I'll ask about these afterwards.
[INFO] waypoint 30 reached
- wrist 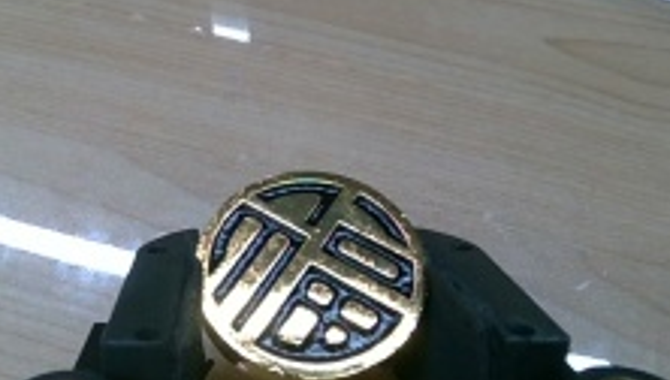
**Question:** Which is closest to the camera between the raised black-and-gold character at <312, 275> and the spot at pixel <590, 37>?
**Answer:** the raised black-and-gold character at <312, 275>

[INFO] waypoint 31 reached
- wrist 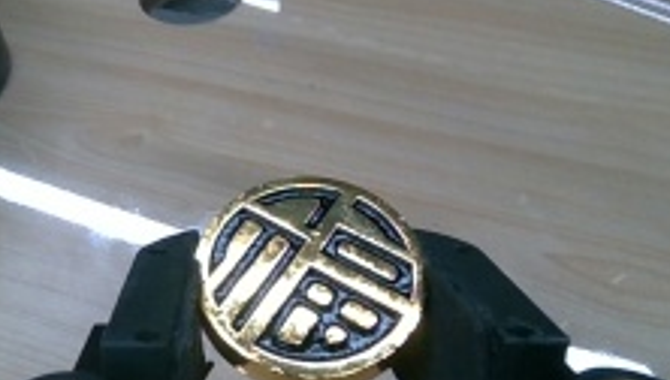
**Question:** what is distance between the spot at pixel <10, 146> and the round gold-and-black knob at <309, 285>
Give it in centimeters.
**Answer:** 20.1 cm

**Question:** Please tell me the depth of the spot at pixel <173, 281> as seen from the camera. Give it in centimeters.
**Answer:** 8.4 cm

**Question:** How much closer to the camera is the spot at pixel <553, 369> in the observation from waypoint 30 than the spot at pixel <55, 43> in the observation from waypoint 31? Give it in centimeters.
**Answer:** 21.7 cm

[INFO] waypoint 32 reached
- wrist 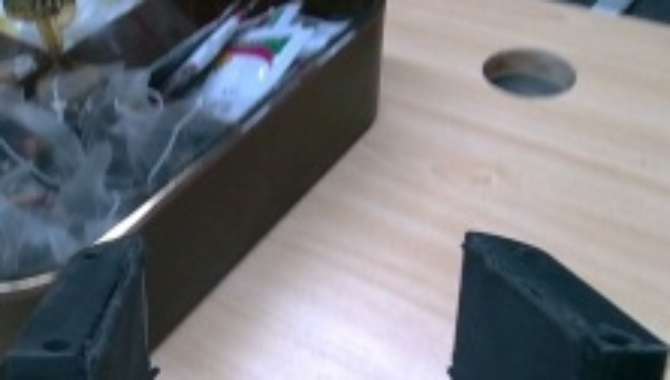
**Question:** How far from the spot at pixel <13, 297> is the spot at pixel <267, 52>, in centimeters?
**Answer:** 17.1 cm

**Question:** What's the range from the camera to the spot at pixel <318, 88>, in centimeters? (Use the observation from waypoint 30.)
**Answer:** 14.9 cm

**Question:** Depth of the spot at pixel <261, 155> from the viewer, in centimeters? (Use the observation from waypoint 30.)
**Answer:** 13.8 cm

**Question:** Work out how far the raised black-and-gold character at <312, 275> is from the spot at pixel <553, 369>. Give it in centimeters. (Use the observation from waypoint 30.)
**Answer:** 3.2 cm

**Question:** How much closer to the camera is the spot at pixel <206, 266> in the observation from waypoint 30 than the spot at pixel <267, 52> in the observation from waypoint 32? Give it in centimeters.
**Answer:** 22.7 cm

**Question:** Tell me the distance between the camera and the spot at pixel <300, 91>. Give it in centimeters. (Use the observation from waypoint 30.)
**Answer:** 14.8 cm

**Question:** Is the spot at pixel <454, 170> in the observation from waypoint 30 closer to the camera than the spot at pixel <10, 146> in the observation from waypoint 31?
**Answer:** yes

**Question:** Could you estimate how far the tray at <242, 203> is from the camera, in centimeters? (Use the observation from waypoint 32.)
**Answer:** 26.8 cm

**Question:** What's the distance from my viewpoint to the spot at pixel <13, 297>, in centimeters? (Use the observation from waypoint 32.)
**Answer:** 19.5 cm

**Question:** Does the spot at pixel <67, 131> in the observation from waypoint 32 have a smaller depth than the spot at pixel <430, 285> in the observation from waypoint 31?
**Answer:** no

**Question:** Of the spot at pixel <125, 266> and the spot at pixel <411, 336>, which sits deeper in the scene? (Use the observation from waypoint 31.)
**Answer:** the spot at pixel <125, 266>

